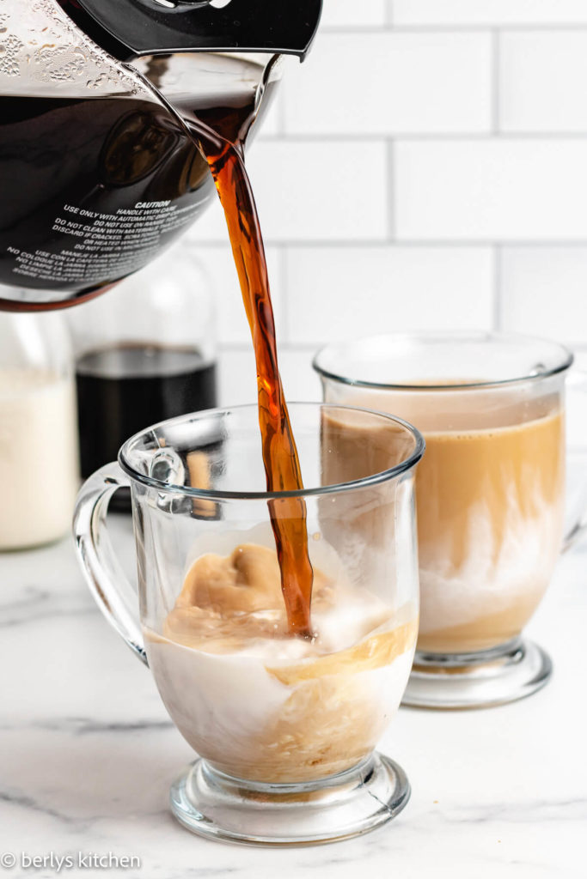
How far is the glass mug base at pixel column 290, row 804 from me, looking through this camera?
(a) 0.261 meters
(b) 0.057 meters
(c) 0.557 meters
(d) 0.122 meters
(c)
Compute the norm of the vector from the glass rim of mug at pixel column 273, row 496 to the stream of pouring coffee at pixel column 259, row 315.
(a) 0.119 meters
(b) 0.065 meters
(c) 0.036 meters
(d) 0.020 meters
(b)
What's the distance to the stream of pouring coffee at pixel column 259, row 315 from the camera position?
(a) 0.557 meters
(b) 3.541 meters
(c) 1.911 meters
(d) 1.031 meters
(a)
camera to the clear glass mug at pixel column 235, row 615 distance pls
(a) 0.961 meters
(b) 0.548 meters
(b)
